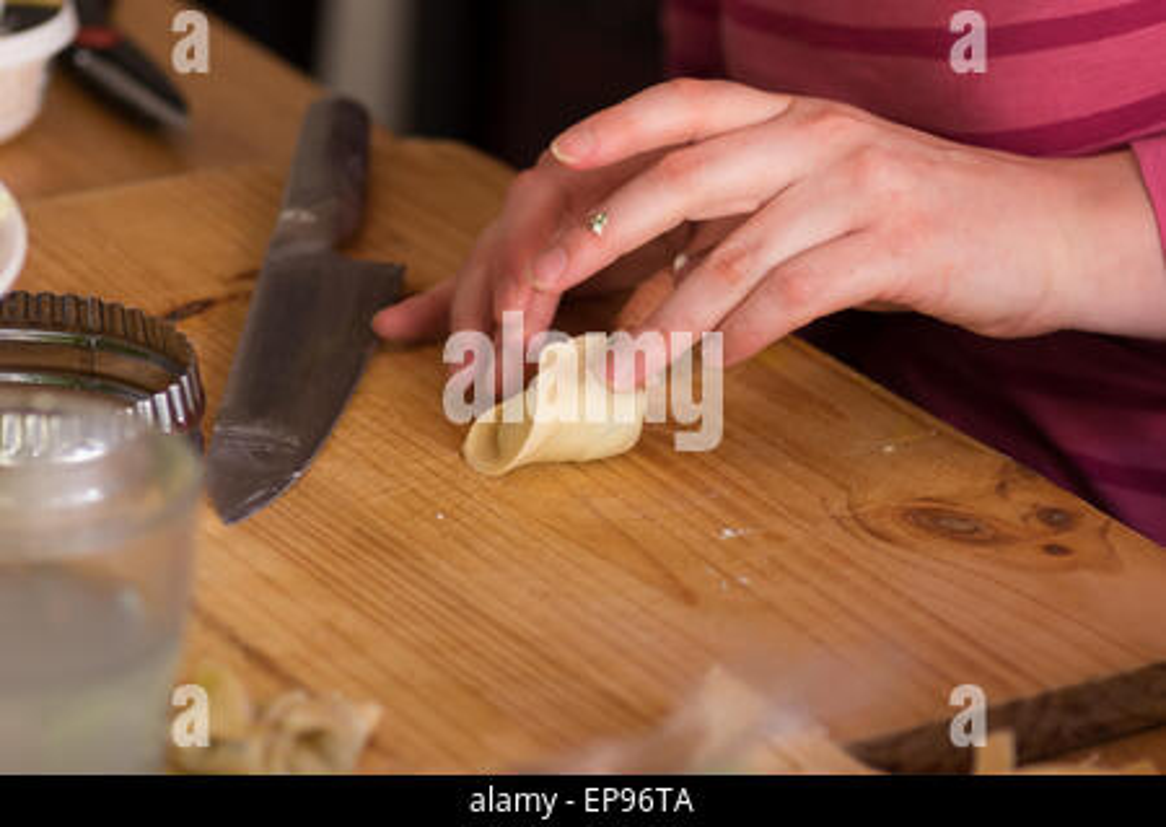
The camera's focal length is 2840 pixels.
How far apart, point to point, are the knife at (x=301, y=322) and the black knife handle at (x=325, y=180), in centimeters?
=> roughly 14.0cm
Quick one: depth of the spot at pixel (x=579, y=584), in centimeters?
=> roughly 108.1cm
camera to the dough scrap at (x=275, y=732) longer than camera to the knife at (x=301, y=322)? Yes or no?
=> no
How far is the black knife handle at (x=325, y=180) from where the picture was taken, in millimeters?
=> roughly 1357mm
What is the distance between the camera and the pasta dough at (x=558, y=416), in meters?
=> roughly 1.136m
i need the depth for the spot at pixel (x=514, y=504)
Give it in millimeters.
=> roughly 1130mm
